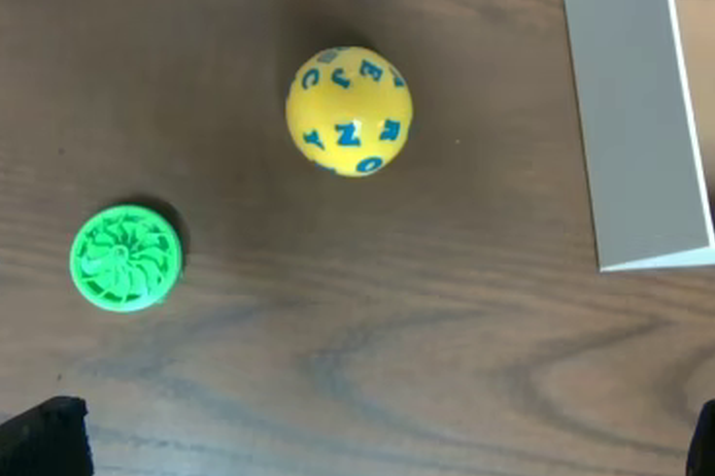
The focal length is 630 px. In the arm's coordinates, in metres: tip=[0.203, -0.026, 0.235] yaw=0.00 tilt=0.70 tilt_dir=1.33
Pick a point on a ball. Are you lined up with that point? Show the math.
Ball: at (348, 102)
Where the gripper would land if lowered straight down: (287, 374)
Gap right in the image ≈ 0.020 m
Gap up in the image ≈ 0.127 m
Image right, in the arm's axes = (cos(yaw), sin(yaw)) = (cos(0.00), sin(0.00)) = (1.000, 0.000)
Image up, in the arm's axes = (-sin(yaw), cos(yaw)) = (0.000, 1.000)
Move = gap right × image right + gap up × image up = 0.020 × (1.000, 0.000) + 0.127 × (0.000, 1.000) = (0.020, 0.127) m
Goal = tip + move = (0.203, -0.026) + (0.020, 0.127) = (0.223, 0.101) m
Length of the move = √(0.020² + 0.127²) = 0.129 m
Lined up (within 0.02 m)? 0.129 ≥ 0.02, so no
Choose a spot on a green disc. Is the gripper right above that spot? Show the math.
Green disc: at (129, 249)
Where the gripper would land if lowered straight down: (287, 374)
Gap right in the image ≈ -0.080 m
Gap up in the image ≈ 0.059 m
Image right, in the arm's axes = (cos(yaw), sin(yaw)) = (cos(0.00), sin(0.00)) = (1.000, 0.000)
Image up, in the arm's axes = (-sin(yaw), cos(yaw)) = (0.000, 1.000)
Move = gap right × image right + gap up × image up = -0.080 × (1.000, 0.000) + 0.059 × (0.000, 1.000) = (-0.080, 0.059) m
Goal = tip + move = (0.203, -0.026) + (-0.080, 0.059) = (0.123, 0.033) m
Length of the move = √((-0.080)² + 0.059²) = 0.099 m
Lined up (within 0.02 m)? 0.099 ≥ 0.02, so no
